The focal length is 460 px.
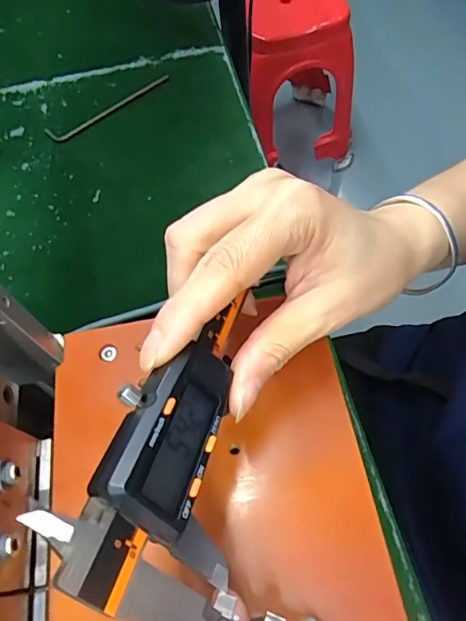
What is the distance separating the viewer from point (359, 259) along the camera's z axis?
7.07 inches

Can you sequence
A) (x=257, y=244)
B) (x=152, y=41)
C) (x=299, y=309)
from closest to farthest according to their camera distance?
(x=257, y=244)
(x=299, y=309)
(x=152, y=41)

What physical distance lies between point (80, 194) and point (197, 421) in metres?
0.354

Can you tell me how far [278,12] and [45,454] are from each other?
126.7 centimetres

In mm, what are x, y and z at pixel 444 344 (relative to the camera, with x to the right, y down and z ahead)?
(204, 33, 436)

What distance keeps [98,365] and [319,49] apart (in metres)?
1.101

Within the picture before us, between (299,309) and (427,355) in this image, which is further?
(427,355)

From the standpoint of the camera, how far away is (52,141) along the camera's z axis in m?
0.475

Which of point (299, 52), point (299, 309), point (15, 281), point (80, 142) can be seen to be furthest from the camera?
point (299, 52)

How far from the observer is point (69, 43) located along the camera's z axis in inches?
22.39

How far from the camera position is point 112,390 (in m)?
0.232

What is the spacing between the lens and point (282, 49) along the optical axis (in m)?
1.048

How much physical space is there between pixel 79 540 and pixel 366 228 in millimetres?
147

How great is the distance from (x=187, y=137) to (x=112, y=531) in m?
0.410

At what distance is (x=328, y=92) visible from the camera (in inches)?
57.85

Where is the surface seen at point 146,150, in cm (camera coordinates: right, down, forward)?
(-8.7, -16.1, 45.9)

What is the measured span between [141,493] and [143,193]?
0.354 metres

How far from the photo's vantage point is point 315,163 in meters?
1.347

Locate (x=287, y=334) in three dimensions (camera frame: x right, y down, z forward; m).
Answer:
(0.021, 0.009, 0.176)

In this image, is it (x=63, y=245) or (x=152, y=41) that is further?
(x=152, y=41)

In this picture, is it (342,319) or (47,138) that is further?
(47,138)

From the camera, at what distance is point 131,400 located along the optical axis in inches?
5.60

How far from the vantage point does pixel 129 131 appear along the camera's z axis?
47.0cm
